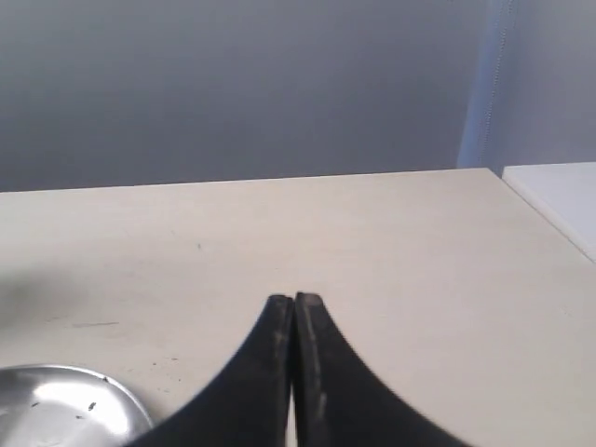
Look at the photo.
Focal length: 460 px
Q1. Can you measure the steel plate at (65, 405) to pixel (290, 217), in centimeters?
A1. Roughly 34.1 cm.

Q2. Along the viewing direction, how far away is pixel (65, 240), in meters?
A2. It's roughly 0.577 m from the lens.

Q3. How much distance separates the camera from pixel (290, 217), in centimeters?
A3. 62.1 cm, roughly.

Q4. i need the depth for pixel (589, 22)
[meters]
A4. Around 0.701 m.

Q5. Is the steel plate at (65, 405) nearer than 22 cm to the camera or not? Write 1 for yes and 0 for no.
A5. 0

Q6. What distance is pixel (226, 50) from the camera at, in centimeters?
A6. It's about 83.7 cm away.

